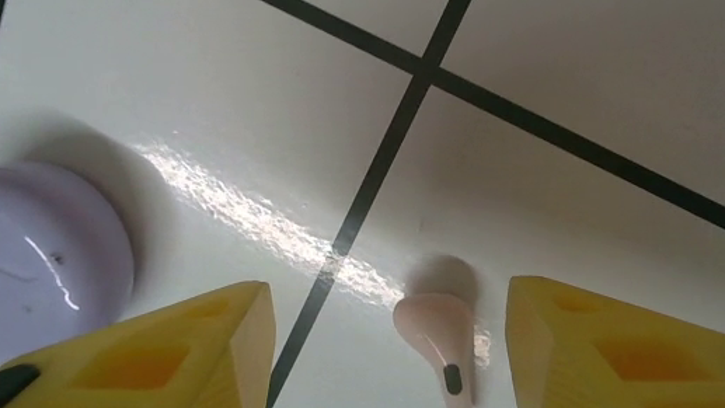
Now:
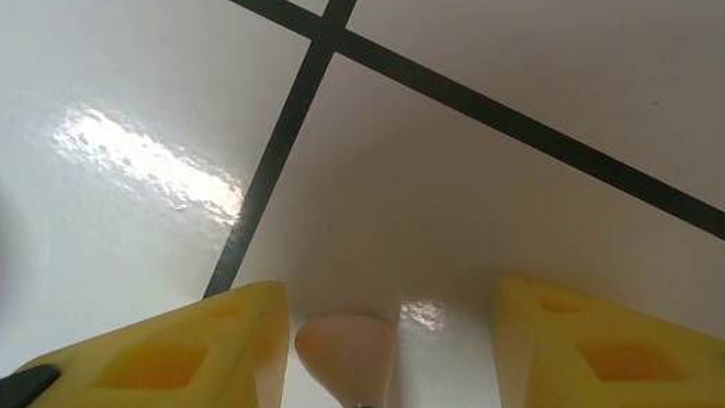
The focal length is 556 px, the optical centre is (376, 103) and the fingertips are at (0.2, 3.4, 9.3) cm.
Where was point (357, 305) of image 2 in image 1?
[443, 286]
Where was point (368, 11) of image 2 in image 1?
[459, 52]
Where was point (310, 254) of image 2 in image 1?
[406, 245]
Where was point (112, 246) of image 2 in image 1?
[247, 233]
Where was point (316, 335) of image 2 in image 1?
[410, 310]
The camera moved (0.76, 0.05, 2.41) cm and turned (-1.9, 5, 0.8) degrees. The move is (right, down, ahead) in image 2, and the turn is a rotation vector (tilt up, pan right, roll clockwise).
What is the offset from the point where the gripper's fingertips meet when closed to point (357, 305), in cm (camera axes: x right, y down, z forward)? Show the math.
In image 1: (443, 286)
Lens distortion: small
With the camera's turn undone = (443, 286) rotated by (1.9, -5, -0.8) degrees = (396, 264)
Shift in y = 264 - 305 = -41 px
Pixels from centre = 264 - 103 = 161 px
Depth = (focal length * move down - pixels from centre * move ahead) / shift = (556 * 0.05 - 161 * 2.41) / (-41) = (27.8 - 388.01) / (-41) = -360.21 / (-41) = 8.8 cm
Right of the camera = (x - centre x) * depth / focal length = (357 - 376) * 8.8 / 556 = -0.3 cm
Down from the camera = (y - centre y) * depth / focal length = (305 - 103) * 8.8 / 556 = 3.2 cm
From the fingertips = (right, down, depth) - fingertips = (-0.3, 3.2, 8.8) - (0.2, 3.4, 9.3) = (-0.5, -0.2, -0.5) cm
Between the fingers? yes
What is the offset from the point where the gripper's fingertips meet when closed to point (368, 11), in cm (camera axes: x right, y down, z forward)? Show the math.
In image 1: (459, 52)
Lens distortion: small
With the camera's turn undone = (459, 52) rotated by (1.9, -5, -0.8) degrees = (409, 33)
Shift in x = 409 - 368 = 41 px
Pixels from centre = 409 - 376 = 33 px
Depth = (focal length * move right - pixels from centre * move ahead) / shift = (556 * 0.76 - 33 * 2.41) / 41 = (422.56 - 79.53) / 41 = 343.03 / 41 = 8.4 cm
Right of the camera = (x - centre x) * depth / focal length = (368 - 376) * 8.4 / 556 = -0.1 cm
Down from the camera = (y - centre y) * depth / focal length = (11 - 103) * 8.4 / 556 = -1.4 cm
From the fingertips = (right, down, depth) - fingertips = (-0.1, -1.4, 8.4) - (0.2, 3.4, 9.3) = (-0.3, -4.8, -0.9) cm
Between the fingers? no
